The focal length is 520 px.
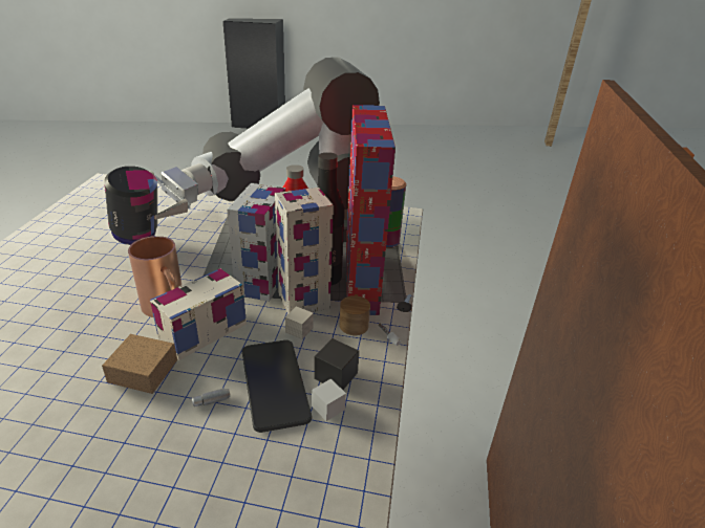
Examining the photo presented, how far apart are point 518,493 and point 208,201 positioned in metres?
0.967

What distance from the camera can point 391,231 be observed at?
1.003 meters

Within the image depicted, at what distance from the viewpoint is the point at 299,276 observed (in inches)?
31.49

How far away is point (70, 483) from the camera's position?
22.54 inches

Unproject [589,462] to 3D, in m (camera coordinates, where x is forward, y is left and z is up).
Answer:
(0.815, -0.360, -0.304)

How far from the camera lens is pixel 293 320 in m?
0.785

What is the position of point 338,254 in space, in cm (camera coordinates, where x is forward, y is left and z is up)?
(88.8, 2.5, 1.7)

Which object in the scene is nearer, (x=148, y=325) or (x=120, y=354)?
(x=120, y=354)

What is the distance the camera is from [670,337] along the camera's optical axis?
62.3 cm

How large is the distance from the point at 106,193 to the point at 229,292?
1.029ft

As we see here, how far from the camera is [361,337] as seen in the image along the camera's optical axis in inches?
31.74

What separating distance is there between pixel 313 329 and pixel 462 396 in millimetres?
1164

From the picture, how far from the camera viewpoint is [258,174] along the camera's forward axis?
1051mm

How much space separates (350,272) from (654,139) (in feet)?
1.512

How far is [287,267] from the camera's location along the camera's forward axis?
783 mm

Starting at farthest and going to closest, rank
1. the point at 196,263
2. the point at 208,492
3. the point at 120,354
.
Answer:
the point at 196,263, the point at 120,354, the point at 208,492

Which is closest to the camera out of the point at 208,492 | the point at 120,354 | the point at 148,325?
the point at 208,492

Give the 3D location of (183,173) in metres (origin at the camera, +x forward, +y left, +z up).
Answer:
(0.994, 0.332, 0.177)

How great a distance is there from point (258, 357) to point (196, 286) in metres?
0.143

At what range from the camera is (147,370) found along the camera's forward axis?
677 mm

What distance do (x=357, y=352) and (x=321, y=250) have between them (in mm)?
170
